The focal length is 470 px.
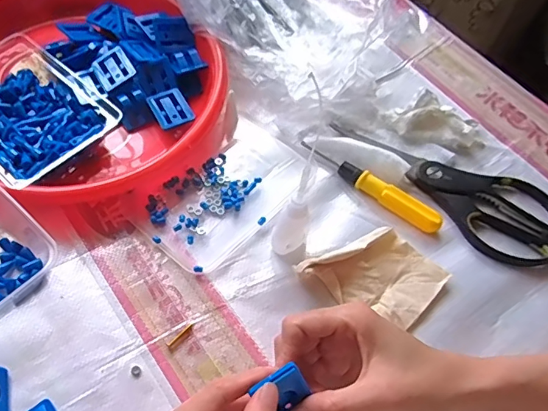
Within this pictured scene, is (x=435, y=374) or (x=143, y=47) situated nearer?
(x=435, y=374)

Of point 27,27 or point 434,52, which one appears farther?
point 434,52

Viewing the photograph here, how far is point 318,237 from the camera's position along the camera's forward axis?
1.426 ft

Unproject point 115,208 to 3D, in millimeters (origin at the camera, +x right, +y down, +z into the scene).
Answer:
(-145, 3, 421)

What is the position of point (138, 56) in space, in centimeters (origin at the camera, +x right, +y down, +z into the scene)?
(-14.3, -15.0, 50.2)

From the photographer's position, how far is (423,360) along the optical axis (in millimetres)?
310

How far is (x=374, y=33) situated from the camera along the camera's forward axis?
1.683 ft

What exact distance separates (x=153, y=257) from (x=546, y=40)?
1.661 metres

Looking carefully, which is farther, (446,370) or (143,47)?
(143,47)

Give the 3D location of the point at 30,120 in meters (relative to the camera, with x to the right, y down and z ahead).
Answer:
(-0.238, -0.082, 0.447)

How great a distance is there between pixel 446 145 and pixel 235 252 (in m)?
0.238

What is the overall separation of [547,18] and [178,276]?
1.676 meters

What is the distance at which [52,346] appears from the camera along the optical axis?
1.123ft

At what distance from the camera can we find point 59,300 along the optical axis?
36.4cm

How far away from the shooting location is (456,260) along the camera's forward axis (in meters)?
0.437

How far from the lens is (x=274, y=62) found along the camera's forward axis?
51.8cm

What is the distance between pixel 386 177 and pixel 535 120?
193 millimetres

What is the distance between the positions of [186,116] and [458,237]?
0.275 m

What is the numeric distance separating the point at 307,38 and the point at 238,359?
1.161ft

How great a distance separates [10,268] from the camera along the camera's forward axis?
36.9 cm

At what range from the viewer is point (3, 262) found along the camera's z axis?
1.207ft

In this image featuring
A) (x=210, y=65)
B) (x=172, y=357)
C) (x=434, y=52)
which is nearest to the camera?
(x=172, y=357)

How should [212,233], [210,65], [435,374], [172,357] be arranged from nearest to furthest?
1. [435,374]
2. [172,357]
3. [212,233]
4. [210,65]
